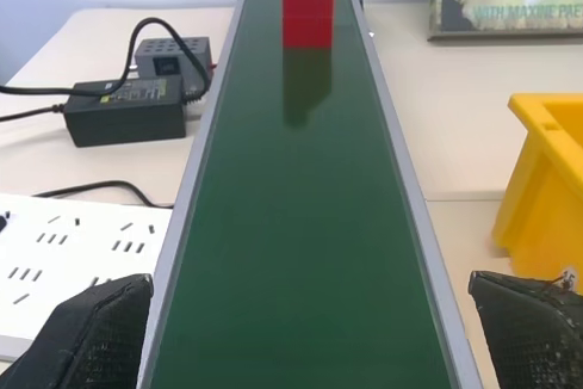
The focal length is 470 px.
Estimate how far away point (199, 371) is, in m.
0.12
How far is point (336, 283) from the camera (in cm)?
14.7
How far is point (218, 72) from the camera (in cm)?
27.4
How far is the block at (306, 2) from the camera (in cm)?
27.6
